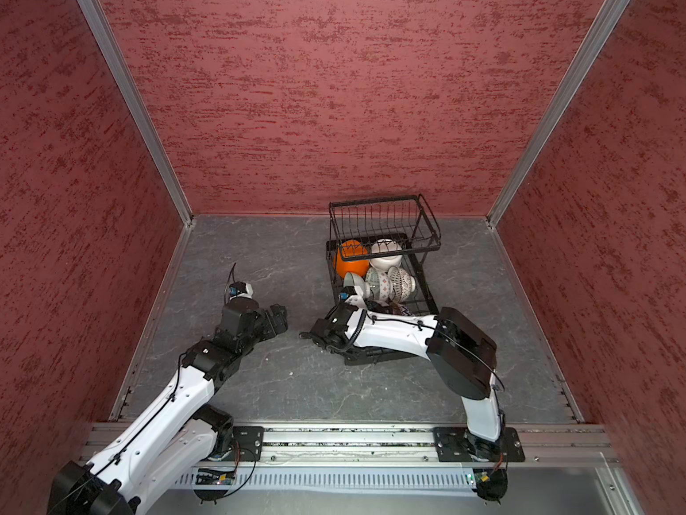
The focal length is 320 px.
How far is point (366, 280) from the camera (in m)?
1.01
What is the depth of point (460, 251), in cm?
113.8
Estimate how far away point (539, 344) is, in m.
0.96
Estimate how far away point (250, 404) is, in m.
0.81
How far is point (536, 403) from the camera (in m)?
0.83
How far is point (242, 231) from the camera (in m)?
1.20
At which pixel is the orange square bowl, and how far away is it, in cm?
(361, 268), 100.6 cm
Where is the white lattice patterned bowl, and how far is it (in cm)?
(401, 284), 92.0 cm
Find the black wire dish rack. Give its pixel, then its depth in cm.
(361, 231), 92.9 cm
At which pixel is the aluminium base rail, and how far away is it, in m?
(283, 443), 0.764 m
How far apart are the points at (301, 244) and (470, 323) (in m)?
0.73
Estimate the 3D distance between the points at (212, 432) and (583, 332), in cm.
93.5
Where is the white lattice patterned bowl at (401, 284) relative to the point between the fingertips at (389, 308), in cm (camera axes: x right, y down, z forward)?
4.7, -5.5, 6.5
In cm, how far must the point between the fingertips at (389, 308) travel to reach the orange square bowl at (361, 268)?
18.8
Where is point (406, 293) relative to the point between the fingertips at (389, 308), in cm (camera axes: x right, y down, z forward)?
6.4, -2.9, 7.1
